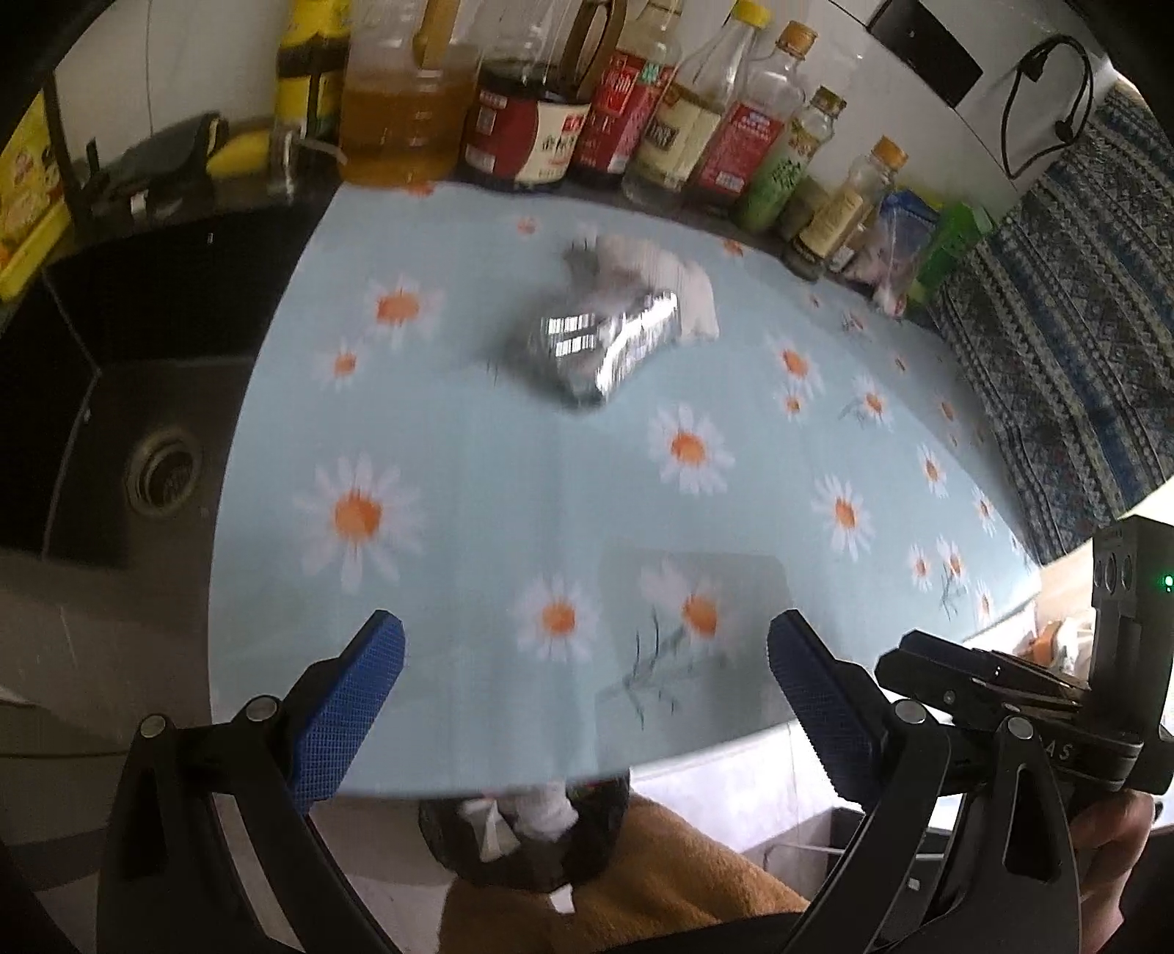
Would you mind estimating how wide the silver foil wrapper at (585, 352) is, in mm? Around 48 millimeters.
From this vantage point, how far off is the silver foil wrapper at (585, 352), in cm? Around 22 centimeters.
